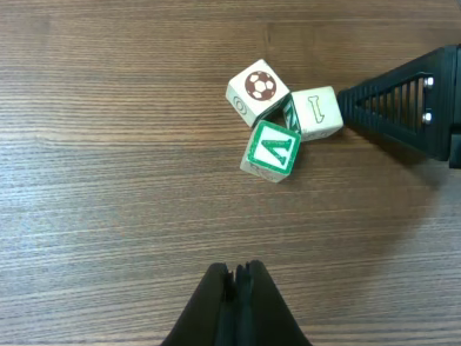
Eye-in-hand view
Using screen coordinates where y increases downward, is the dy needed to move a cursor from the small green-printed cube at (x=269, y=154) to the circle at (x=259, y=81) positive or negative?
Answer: negative
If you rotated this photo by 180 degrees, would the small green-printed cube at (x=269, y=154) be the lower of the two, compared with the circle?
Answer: no
